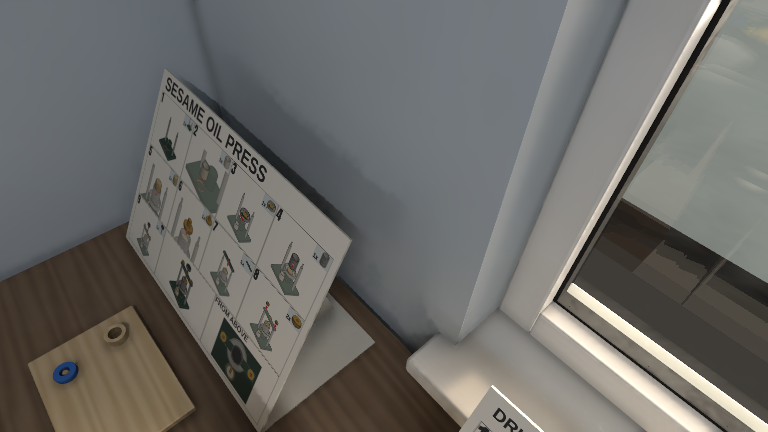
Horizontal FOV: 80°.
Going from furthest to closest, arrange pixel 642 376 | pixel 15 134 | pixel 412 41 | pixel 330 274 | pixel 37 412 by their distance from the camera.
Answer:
1. pixel 15 134
2. pixel 37 412
3. pixel 642 376
4. pixel 330 274
5. pixel 412 41

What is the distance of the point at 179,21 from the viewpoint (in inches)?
27.29

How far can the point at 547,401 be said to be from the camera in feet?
1.77

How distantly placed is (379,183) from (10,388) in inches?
21.89

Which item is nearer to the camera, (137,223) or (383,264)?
(383,264)

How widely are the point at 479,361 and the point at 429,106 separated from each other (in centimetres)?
33.2

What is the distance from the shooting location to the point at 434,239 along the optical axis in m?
0.50

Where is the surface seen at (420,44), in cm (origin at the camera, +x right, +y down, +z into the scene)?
(3.0, -14.1, 37.7)

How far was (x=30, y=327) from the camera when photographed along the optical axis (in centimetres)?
66.1

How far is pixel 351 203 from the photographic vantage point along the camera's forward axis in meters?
0.61

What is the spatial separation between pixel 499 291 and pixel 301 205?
0.27 metres

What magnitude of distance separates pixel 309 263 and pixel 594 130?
1.000 feet

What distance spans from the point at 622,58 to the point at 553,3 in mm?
103

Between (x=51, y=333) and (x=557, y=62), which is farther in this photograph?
(x=51, y=333)

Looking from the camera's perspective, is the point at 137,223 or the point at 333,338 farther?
the point at 137,223

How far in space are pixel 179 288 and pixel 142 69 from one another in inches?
13.24

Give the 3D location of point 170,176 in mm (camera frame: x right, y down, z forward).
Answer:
(-311, -57, 667)

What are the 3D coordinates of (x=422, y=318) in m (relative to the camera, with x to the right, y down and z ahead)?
(0.052, 0.138, 0.615)

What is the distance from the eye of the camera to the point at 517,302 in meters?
0.58

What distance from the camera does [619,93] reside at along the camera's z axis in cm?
35.9

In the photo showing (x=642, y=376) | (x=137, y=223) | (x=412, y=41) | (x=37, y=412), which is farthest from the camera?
(x=137, y=223)

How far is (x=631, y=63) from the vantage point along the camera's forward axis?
34.2 centimetres

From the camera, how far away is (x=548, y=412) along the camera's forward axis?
1.739 feet
